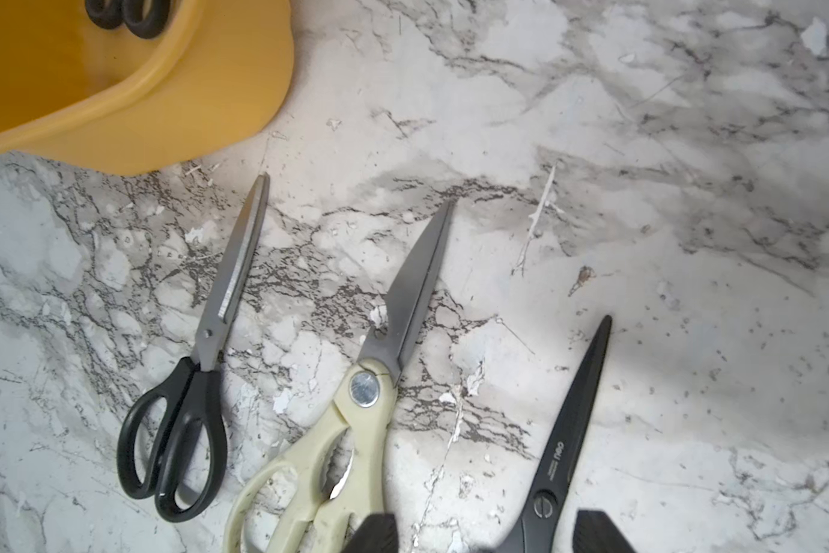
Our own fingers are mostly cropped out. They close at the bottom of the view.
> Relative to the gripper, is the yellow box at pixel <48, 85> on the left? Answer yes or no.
Yes.
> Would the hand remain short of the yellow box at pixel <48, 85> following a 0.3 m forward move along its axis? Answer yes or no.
No.
